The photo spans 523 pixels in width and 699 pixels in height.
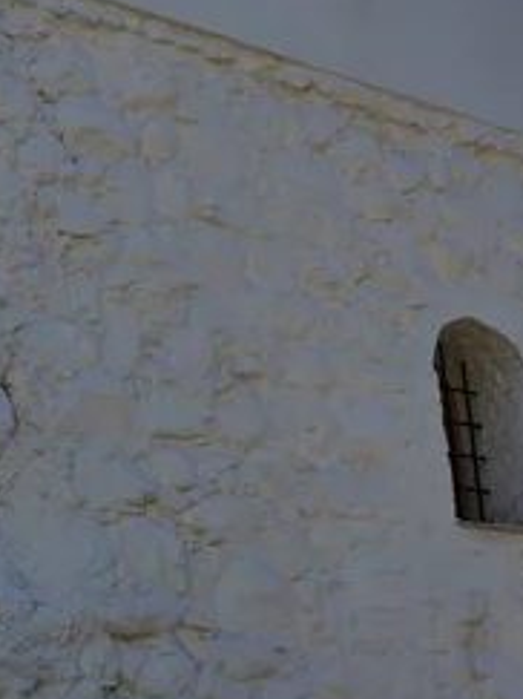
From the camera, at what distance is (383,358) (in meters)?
5.64

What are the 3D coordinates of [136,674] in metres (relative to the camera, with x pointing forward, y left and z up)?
(4.47, 0.43, -1.12)

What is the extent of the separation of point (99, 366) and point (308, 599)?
48.7 inches

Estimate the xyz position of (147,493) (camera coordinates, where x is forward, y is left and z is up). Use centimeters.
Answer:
(466, 41, -52)

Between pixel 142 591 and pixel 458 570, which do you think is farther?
pixel 458 570

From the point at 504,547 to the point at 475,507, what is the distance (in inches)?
18.4

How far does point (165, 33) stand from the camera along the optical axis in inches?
208

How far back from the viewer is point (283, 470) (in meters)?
5.11

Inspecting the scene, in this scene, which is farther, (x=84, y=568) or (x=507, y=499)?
(x=507, y=499)

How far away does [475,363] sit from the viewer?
21.3 feet

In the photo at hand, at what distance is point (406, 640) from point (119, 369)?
65.4 inches

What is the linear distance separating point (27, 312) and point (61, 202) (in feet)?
1.55

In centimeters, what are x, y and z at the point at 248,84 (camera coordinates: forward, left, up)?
(555, 6, 114)

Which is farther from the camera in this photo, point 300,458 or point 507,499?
point 507,499

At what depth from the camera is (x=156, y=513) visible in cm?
467

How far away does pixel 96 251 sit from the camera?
479cm

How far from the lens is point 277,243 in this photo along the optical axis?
5.40 meters

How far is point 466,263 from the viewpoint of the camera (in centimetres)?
620

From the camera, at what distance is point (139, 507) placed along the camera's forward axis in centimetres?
463

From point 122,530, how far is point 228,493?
0.51 meters

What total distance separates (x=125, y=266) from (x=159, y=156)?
21.1 inches
